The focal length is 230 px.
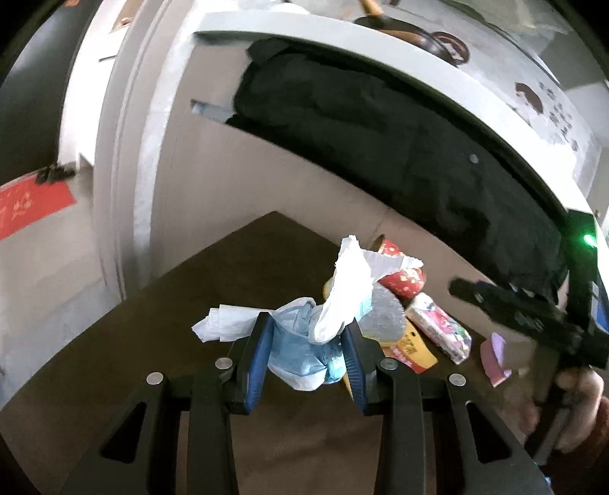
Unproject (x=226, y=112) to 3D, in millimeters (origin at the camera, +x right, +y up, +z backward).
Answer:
(-147, 267, -360)

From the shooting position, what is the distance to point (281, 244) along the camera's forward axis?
0.301 metres

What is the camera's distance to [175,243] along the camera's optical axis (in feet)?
1.679

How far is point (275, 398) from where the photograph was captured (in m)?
0.141

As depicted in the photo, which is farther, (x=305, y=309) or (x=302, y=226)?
(x=302, y=226)

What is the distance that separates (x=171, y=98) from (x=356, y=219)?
45.9 centimetres

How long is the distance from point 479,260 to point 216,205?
47.4 centimetres

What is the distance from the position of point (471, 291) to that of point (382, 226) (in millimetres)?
196

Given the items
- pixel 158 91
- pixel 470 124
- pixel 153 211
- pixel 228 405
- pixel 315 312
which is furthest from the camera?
pixel 153 211

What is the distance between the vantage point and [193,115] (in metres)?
0.368

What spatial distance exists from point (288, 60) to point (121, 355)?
408mm

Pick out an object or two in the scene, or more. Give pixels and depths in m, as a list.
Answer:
- tissue wad [304,350]: 0.104 m
- table [160,304]: 0.159 m

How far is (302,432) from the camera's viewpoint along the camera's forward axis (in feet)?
0.414

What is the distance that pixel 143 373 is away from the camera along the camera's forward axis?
11.2 centimetres

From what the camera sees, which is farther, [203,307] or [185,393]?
[203,307]

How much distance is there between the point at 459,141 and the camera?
23.9cm

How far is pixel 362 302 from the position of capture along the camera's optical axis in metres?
0.117

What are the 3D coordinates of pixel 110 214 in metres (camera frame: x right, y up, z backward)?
(-0.439, 0.096, -0.387)
